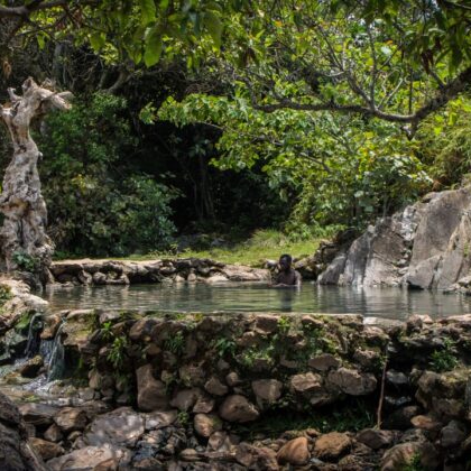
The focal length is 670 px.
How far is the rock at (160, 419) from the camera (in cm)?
602.0
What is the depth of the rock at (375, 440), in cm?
530.1
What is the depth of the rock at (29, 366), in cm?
742.8
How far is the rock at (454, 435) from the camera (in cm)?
478.9
